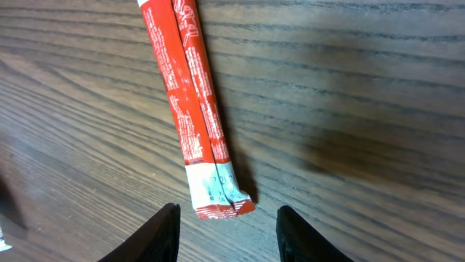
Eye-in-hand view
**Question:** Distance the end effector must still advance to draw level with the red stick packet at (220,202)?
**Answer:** 2.3 cm

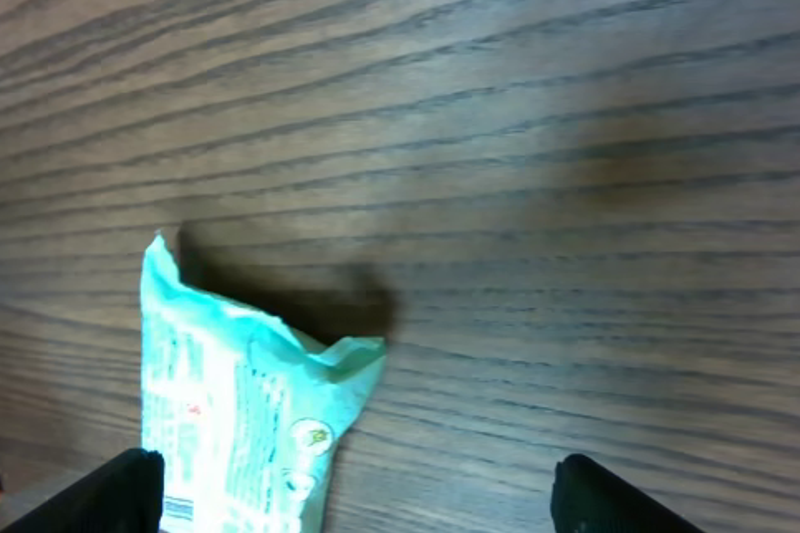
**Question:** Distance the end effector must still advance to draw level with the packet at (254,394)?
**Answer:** 5.3 cm

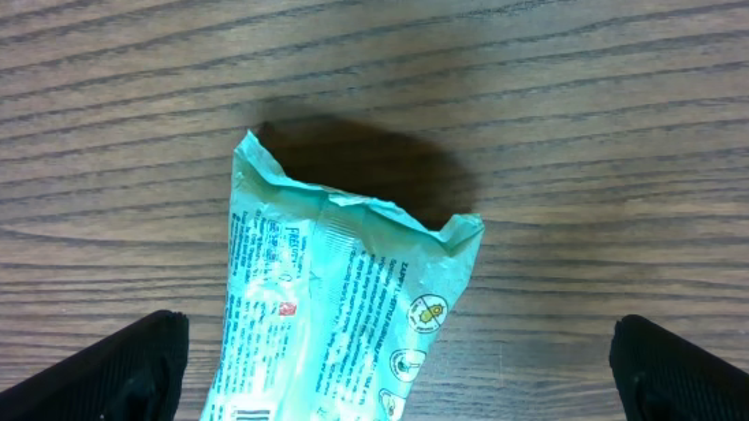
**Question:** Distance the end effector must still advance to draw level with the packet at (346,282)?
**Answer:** 3.4 cm

